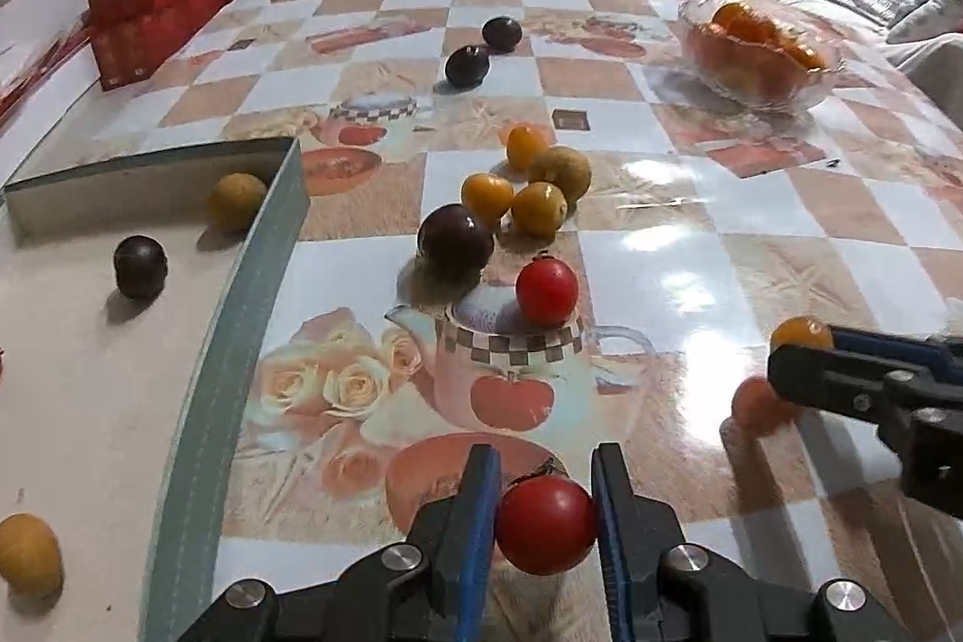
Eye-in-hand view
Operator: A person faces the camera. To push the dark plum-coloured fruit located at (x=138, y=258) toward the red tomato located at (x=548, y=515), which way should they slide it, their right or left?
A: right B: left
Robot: B
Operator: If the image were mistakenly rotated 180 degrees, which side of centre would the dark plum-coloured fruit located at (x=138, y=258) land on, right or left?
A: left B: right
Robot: B
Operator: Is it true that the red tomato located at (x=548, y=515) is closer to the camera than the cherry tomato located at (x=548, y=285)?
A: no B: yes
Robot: B
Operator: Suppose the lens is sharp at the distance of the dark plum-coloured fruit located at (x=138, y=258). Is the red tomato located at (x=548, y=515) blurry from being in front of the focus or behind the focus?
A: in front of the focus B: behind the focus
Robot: A
